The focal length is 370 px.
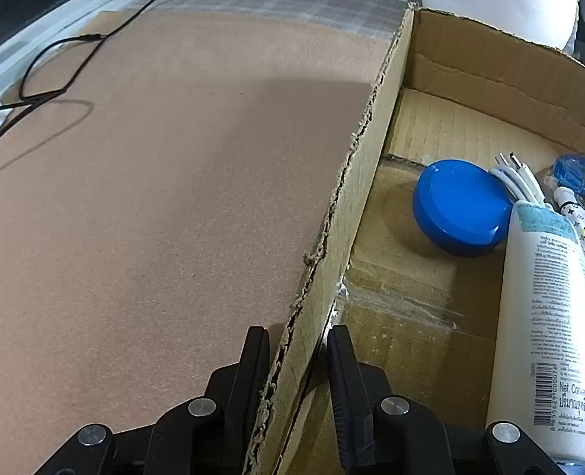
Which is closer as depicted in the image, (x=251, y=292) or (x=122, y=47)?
(x=251, y=292)

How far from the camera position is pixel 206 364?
131 mm

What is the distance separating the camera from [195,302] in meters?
0.146

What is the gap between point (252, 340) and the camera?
107mm

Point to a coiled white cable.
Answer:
(518, 179)

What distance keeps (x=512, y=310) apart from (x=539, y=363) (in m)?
0.025

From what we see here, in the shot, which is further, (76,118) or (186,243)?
(76,118)

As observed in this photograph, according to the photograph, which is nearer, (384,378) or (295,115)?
(384,378)

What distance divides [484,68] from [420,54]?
1.75 inches

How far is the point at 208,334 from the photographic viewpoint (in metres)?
0.138

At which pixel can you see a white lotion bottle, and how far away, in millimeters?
[549,330], 101 millimeters

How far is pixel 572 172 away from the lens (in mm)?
165

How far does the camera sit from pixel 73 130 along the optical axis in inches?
8.27

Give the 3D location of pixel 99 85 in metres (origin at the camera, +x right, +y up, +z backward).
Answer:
(-0.152, 0.120, -0.241)

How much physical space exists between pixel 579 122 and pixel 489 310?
17.2cm

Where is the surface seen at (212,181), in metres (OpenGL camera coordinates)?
(-0.041, 0.029, -0.182)

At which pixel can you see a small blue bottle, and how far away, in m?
(574, 172), 0.165 m

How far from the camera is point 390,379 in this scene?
123mm

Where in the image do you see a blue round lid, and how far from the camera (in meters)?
(462, 208), 0.150 meters

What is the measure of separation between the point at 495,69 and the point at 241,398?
238mm

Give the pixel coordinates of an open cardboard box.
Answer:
(364, 204)

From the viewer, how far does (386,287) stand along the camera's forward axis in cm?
14.5
